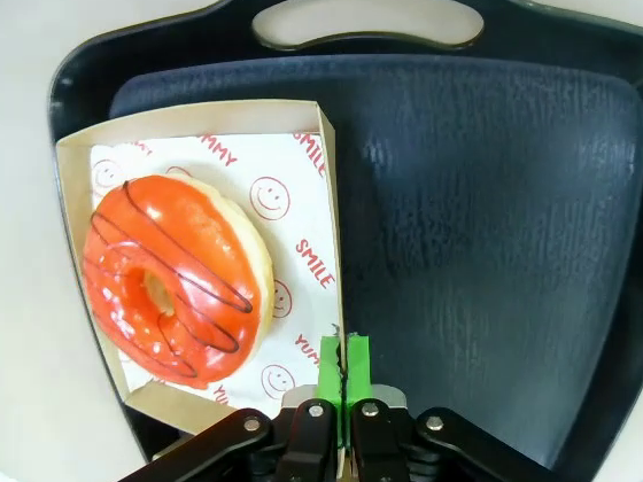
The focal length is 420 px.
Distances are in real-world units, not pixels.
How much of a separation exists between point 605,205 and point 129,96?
0.724ft

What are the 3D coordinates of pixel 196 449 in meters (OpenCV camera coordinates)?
(-0.030, 0.049, 0.088)

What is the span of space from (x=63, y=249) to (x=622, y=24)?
29.5 centimetres

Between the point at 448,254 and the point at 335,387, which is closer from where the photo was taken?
the point at 335,387

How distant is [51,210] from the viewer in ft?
0.682

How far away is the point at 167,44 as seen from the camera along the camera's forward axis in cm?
14.8

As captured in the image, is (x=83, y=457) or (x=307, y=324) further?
(x=83, y=457)

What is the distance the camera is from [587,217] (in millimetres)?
155

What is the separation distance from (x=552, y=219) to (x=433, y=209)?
5.3 cm

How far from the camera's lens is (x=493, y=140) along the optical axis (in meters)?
0.153

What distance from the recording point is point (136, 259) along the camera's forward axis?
152mm

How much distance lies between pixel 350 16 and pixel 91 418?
1.069 feet

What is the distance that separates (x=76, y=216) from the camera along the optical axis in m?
0.176

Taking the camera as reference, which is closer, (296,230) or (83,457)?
(296,230)

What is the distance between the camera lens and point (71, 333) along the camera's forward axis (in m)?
0.242

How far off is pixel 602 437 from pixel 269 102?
0.232 m

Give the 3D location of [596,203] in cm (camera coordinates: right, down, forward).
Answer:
(11.8, -1.7, 15.2)

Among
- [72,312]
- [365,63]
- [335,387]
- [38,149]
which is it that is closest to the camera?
[335,387]

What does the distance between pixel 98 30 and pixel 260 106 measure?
0.365 feet

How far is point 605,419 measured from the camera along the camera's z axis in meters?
0.172

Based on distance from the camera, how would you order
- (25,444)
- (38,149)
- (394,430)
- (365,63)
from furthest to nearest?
(25,444) > (38,149) > (365,63) > (394,430)

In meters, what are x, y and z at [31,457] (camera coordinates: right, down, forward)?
(-0.336, 0.243, 0.348)

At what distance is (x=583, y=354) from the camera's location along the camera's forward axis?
0.582 ft
